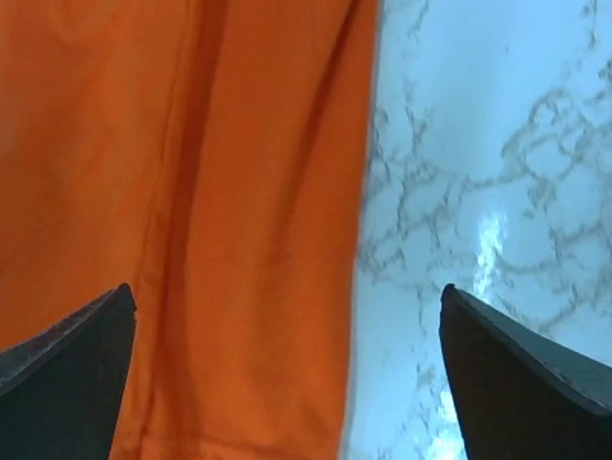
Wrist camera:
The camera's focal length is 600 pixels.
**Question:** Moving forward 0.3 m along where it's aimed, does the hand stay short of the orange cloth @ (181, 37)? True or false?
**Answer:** false

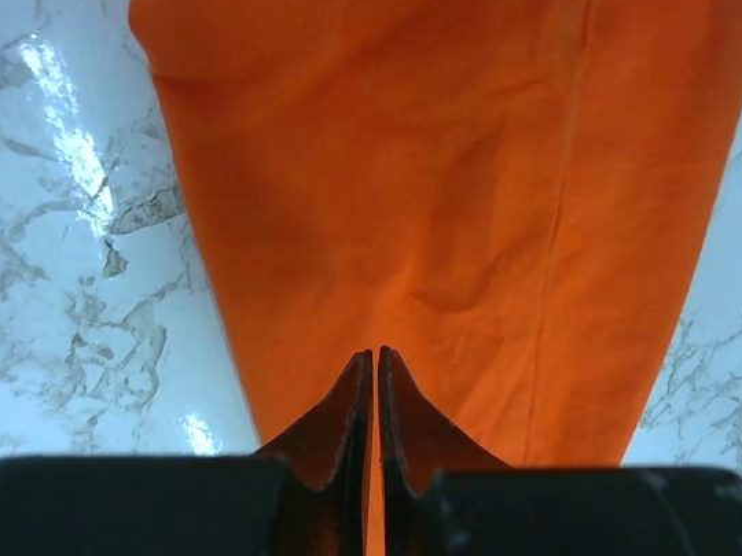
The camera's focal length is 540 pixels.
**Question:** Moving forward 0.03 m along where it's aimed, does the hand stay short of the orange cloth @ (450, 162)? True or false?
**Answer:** true

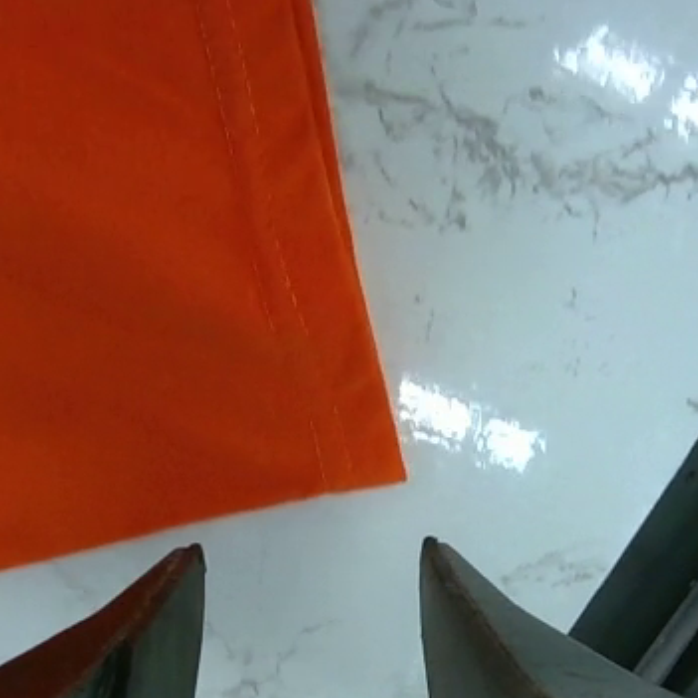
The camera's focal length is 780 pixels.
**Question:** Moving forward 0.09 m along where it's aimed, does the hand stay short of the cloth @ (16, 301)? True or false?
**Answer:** false

